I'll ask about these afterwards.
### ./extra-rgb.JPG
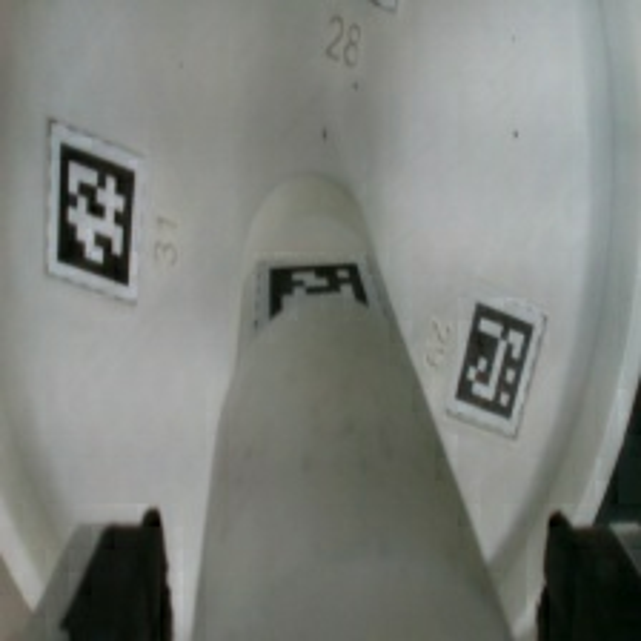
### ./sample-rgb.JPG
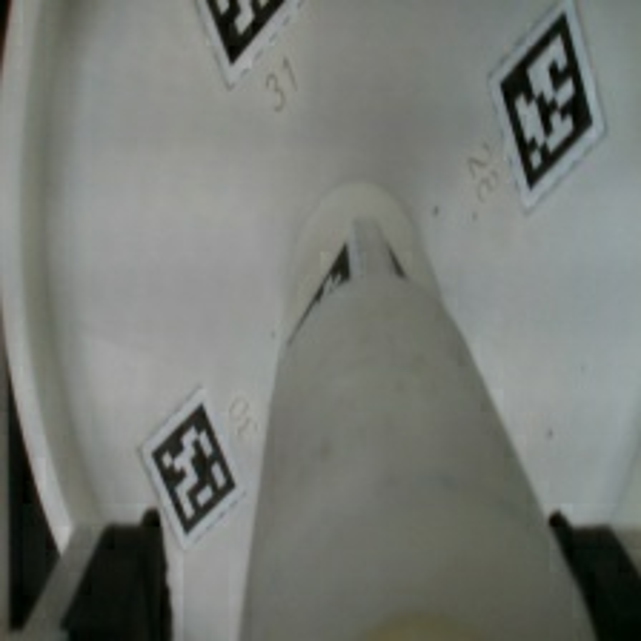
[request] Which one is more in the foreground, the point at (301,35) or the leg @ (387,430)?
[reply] the leg @ (387,430)
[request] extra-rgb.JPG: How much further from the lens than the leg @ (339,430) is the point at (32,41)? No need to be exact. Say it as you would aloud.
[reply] six centimetres
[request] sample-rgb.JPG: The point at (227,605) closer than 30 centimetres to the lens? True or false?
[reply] true
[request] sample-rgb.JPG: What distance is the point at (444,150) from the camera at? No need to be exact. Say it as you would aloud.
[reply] thirteen centimetres
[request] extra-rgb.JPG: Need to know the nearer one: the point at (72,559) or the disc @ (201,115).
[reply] the point at (72,559)
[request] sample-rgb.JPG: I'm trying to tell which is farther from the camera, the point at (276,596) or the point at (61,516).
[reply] the point at (61,516)
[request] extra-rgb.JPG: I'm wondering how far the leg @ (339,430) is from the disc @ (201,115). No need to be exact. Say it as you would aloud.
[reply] nine centimetres
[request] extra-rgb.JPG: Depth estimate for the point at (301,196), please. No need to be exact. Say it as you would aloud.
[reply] twelve centimetres
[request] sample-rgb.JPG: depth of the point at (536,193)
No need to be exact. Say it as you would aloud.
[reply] thirteen centimetres
